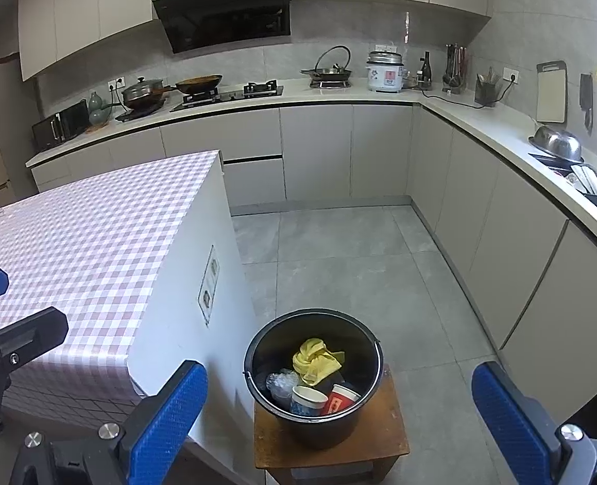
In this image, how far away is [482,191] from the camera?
3.920ft

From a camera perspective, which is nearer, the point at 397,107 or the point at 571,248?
the point at 571,248

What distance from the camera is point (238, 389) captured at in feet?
2.69

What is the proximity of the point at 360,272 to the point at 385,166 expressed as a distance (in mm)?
818

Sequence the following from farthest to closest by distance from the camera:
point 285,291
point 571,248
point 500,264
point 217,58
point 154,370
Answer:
point 217,58 > point 285,291 > point 500,264 > point 571,248 > point 154,370

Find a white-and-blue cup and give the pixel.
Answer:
(308, 401)

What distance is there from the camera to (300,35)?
6.524 ft

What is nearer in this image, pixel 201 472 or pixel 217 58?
pixel 201 472

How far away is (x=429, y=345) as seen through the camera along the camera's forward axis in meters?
1.26

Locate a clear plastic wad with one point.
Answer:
(282, 382)

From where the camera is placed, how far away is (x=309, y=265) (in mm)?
1775

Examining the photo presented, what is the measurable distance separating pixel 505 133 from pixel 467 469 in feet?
4.66

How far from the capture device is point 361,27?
6.351 feet

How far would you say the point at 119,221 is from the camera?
587 millimetres

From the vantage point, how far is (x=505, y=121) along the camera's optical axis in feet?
4.47

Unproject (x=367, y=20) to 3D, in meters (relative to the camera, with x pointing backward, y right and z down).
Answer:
(-1.895, 0.446, -1.684)

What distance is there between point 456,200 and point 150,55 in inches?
95.64

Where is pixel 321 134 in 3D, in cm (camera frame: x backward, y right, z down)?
(-192.3, 13.0, -69.2)

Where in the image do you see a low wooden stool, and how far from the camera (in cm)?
(380, 430), 60.6 cm

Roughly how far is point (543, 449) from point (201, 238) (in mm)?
687

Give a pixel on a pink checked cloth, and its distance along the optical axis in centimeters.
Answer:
(78,247), 52.8 centimeters

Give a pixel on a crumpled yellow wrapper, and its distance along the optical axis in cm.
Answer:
(316, 361), 61.4 cm

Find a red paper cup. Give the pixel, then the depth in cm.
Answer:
(342, 399), 54.6 cm
